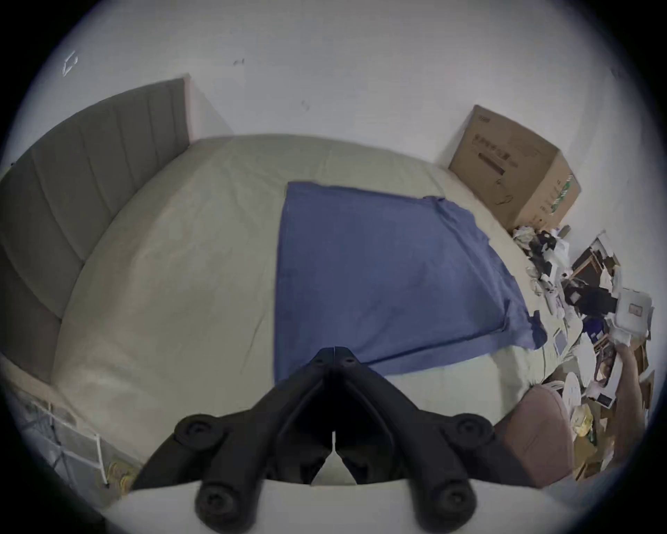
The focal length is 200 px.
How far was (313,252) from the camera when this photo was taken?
35.5 centimetres

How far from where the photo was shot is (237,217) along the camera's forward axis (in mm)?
381

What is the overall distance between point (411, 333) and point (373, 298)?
0.275 feet

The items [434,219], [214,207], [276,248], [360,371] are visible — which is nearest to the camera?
[360,371]

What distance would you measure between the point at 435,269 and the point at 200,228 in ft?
1.644

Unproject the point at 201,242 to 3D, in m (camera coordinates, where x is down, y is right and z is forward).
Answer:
(-0.046, -0.252, 0.322)

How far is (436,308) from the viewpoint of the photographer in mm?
324

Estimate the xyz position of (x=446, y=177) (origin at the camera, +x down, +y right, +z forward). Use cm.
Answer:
(-48.4, 60.8, 88.1)

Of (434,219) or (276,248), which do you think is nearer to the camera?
(276,248)

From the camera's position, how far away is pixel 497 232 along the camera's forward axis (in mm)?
623

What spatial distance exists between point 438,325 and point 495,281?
0.287 m

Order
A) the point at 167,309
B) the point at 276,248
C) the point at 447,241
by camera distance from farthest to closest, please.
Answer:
the point at 447,241, the point at 276,248, the point at 167,309

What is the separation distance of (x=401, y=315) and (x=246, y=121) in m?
1.044

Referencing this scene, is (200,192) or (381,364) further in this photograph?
(200,192)

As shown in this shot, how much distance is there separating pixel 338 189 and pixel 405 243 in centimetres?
23.5

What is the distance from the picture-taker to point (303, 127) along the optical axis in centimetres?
81.2

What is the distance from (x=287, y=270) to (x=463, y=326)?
338 millimetres

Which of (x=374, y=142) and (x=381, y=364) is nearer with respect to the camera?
(x=381, y=364)

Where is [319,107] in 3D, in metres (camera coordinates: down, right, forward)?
(-0.759, -0.064, 0.739)

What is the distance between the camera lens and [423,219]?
51.2 cm

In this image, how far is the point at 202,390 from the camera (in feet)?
0.591

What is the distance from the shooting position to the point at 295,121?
78.1 cm

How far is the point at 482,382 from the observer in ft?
0.798
